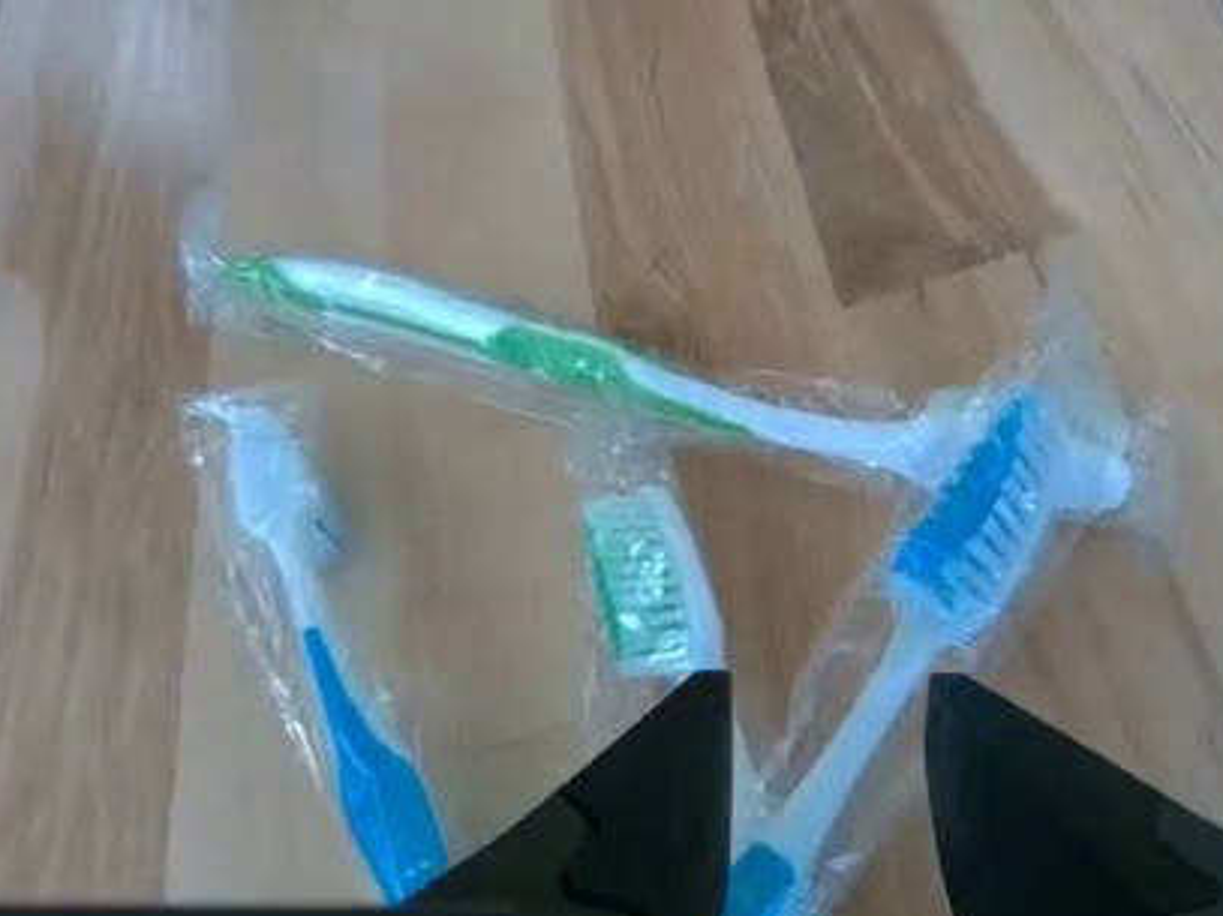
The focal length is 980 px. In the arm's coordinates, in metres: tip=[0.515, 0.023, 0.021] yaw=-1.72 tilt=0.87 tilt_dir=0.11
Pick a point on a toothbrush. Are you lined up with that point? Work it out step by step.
Toothbrush: at (286, 515)
Where the gripper would land if lowered vertically: (873, 767)
Gap right in the picture ≈ -0.103 m
Gap up in the picture ≈ 0.050 m
Picture right, in the arm's axes = (cos(yaw), sin(yaw)) = (cos(-1.72), sin(-1.72)) = (-0.149, -0.989)
Picture up, in the arm's axes = (-sin(yaw), cos(yaw)) = (0.989, -0.149)
Move = gap right × picture right + gap up × picture up = -0.103 × (-0.149, -0.989) + 0.050 × (0.989, -0.149) = (0.065, 0.094) m
New position = tip + move = (0.515, 0.023) + (0.065, 0.094) = (0.580, 0.117) m
Length of the move = √(0.065² + 0.094²) = 0.114 m
Lined up (within 0.02 m)? 0.114 ≥ 0.02, so no
